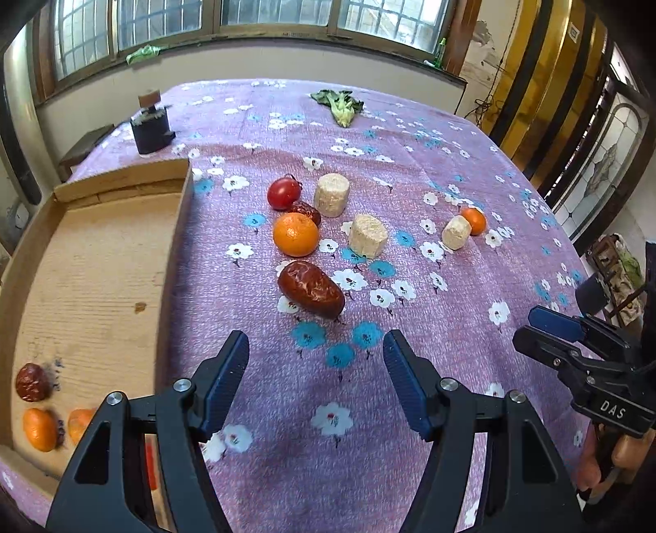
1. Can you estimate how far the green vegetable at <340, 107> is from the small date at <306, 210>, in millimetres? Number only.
299
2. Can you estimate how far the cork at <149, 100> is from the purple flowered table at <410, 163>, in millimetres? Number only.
386
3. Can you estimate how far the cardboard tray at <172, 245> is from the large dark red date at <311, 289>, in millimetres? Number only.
103
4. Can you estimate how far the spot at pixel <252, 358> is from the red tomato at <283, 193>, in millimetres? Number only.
143
